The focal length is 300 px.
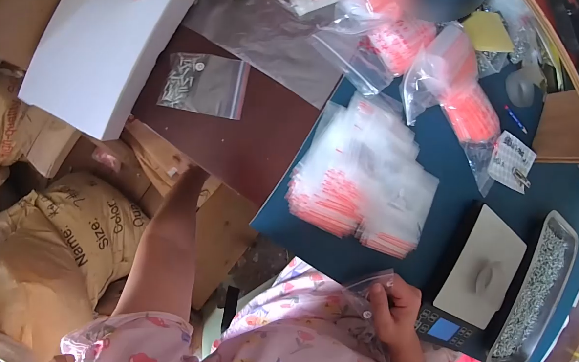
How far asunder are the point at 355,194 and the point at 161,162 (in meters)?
0.51

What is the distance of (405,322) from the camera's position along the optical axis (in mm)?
313

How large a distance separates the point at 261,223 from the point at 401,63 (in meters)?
0.26

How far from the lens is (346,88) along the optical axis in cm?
34.6

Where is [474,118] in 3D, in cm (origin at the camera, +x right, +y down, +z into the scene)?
(25.7, -8.5, 35.2)

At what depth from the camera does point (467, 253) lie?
0.36m

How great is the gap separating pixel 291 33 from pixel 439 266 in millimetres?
365

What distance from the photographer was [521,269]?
0.41 m

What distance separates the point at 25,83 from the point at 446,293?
0.59 meters

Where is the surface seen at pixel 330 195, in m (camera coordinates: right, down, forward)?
(0.045, 0.016, 0.335)

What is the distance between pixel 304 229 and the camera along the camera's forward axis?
1.122 ft

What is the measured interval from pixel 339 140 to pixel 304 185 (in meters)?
0.07

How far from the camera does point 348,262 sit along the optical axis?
358 millimetres

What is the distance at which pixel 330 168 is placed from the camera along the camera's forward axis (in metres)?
0.34

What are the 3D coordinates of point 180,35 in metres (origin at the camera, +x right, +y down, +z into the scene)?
(-0.128, -0.174, 0.311)

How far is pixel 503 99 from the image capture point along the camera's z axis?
1.320ft

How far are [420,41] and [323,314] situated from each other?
1.358ft

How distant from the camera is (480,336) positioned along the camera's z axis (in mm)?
395
